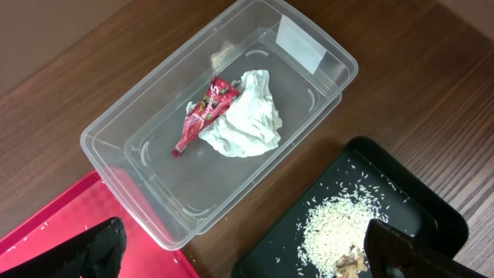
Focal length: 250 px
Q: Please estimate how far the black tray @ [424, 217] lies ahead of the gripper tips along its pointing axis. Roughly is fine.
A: 8 in from the fingertips.
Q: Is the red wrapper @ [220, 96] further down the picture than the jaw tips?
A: No.
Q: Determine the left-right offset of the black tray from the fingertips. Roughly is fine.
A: Probably 10 in right.
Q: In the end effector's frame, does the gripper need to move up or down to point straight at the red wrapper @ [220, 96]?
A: It's down.
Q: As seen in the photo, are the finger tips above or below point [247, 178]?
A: In the photo, the finger tips are below point [247, 178].
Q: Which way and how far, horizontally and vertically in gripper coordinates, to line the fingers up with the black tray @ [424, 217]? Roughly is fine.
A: You'd move 10 in right and 7 in down.
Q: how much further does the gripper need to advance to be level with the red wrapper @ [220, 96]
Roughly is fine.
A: 12 in or so.
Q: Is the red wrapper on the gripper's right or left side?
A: Hmm, left.
